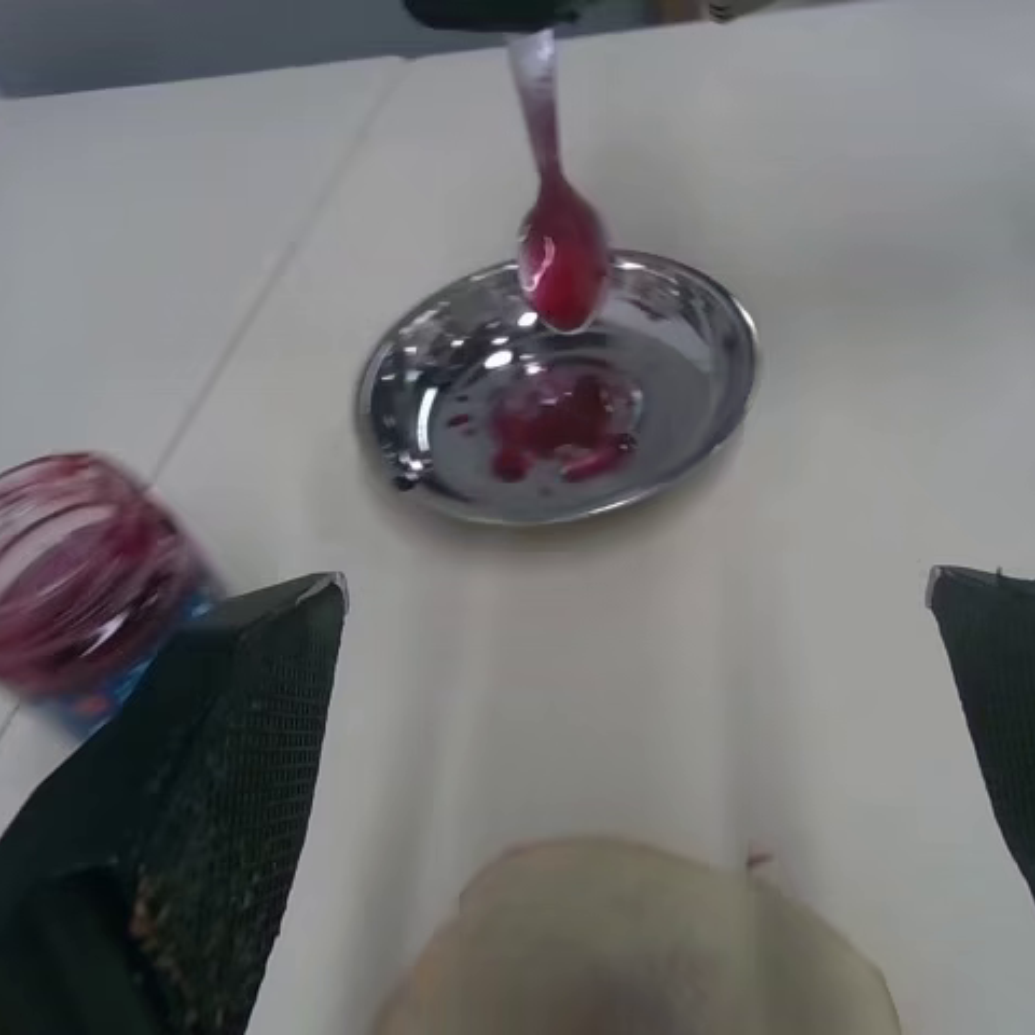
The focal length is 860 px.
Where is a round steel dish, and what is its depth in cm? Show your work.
Position in the image: (512, 421)
Edges: (359, 409), (754, 370)
Span in the image = sqrt((754 - 359)^2 + (409 - 370)^2) = 397 px
Actual span: about 13.2 cm
Distance from the camera = focal length * actual span / span in the image = 860 * 13.2 / 397 = 28.6 cm
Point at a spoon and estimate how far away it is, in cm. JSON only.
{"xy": [563, 253], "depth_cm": 24.9}
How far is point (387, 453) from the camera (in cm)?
27.9
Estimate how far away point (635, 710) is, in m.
0.229
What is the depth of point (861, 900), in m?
0.190
